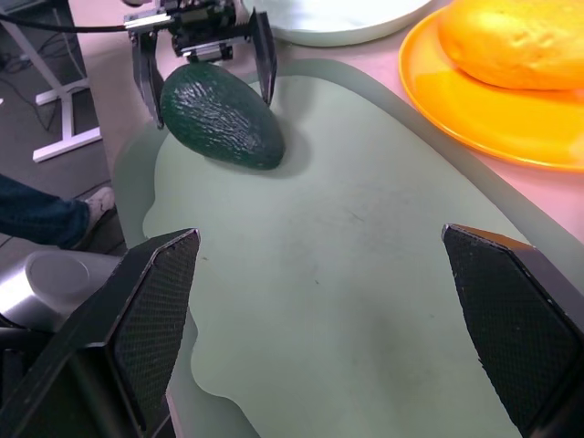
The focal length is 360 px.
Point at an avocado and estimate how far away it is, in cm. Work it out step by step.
Position in the image: (212, 109)
Opposite edges: (163, 87), (284, 147)
Apparent span = √((284 − 163)² + (147 − 87)²) = 135 px
True span ≈ 8.3 cm
Depth = focal length × true span ÷ apparent span = 360 × 8.3 ÷ 135 = 22.1 cm
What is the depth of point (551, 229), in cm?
19.0
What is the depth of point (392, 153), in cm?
23.4
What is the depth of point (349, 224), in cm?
21.0
